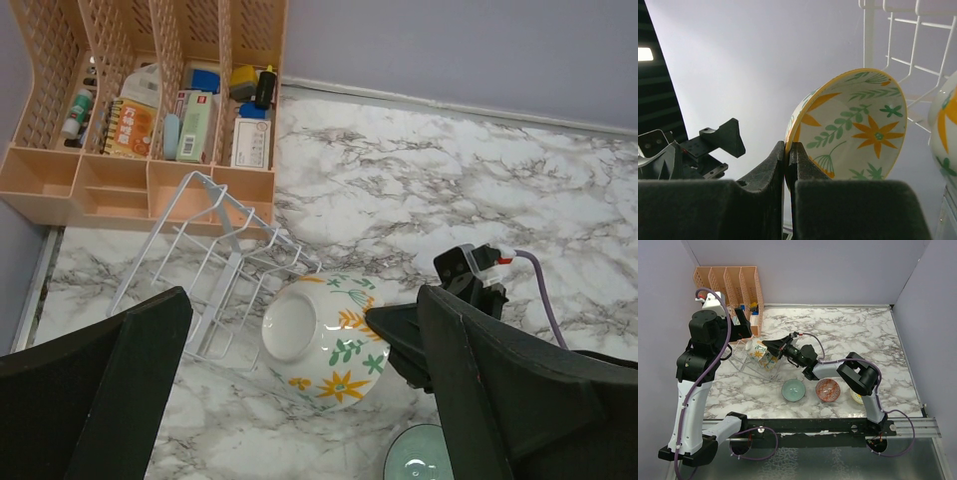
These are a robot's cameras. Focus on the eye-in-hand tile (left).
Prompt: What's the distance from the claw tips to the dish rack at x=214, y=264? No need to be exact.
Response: approx 17 inches

